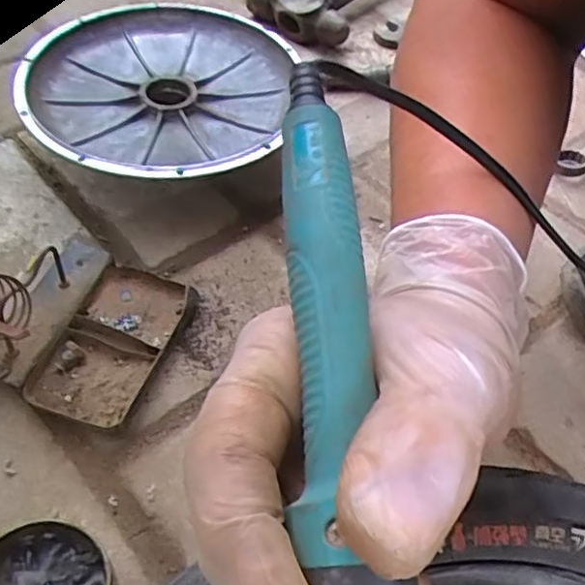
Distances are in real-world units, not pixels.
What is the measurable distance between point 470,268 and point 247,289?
0.25 m

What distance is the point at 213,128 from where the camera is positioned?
0.49m

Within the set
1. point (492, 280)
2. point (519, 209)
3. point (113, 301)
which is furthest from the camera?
point (113, 301)

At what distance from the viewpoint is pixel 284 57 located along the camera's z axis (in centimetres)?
53.1

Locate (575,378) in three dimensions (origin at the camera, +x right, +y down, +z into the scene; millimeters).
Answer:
(186, 56, 420)

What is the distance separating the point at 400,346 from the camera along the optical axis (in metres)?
0.15

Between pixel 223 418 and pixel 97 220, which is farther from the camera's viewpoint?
pixel 97 220

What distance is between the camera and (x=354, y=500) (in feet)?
0.39

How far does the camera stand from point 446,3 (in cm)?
29.7

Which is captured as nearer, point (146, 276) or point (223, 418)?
point (223, 418)

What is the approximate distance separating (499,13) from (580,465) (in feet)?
0.85

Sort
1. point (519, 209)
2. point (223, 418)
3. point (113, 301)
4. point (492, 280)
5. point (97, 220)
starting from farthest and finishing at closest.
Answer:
point (97, 220) → point (113, 301) → point (519, 209) → point (492, 280) → point (223, 418)

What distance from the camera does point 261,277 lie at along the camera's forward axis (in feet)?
1.49

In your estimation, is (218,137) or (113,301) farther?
(218,137)

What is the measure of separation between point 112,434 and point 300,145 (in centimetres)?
25.6

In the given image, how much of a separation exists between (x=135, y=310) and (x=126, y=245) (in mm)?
60

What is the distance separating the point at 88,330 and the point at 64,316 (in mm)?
18

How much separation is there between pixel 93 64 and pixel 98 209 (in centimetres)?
13.1

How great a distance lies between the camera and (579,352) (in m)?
0.43

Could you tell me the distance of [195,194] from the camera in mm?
495

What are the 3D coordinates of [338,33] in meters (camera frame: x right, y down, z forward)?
(0.044, -0.249, 0.619)

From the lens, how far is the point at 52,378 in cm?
38.8

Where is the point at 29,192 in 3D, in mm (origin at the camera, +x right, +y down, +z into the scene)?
(-197, -75, 484)
